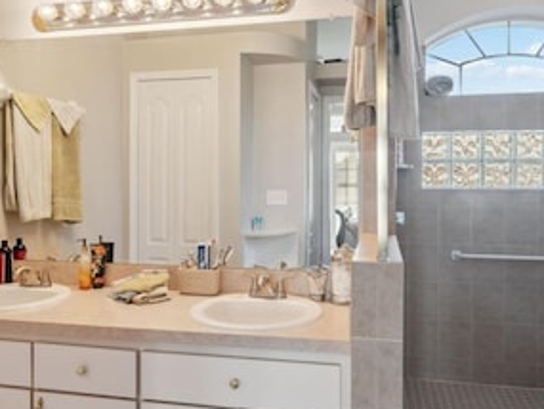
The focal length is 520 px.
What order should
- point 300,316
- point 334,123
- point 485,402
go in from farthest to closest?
point 485,402 > point 334,123 > point 300,316

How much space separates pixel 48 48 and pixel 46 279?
1.07m

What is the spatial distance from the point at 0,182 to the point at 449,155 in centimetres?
262

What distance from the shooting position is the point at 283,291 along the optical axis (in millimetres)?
2138

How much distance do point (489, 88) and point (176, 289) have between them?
2.44 meters

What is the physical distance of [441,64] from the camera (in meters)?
3.47

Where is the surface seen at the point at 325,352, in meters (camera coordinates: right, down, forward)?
(0.16, 0.44, 1.57)

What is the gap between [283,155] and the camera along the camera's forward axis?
223 cm

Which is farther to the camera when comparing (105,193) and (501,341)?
(501,341)

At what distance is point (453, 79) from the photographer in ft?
11.3

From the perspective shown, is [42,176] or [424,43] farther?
[424,43]

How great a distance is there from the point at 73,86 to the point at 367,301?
1689 millimetres

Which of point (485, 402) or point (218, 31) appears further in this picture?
point (485, 402)

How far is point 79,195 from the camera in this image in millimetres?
2380

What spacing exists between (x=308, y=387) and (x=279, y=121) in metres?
1.10

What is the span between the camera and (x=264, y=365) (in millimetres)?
1621

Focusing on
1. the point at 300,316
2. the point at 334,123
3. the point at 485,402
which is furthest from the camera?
the point at 485,402

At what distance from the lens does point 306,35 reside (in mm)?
2191

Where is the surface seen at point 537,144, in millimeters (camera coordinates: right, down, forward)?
(1676, -386, 3300)

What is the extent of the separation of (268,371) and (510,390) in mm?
2316

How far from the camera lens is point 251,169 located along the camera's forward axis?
7.31ft

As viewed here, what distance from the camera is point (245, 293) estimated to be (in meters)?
2.20

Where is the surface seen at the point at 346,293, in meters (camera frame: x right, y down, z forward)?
(0.28, 0.34, 2.03)
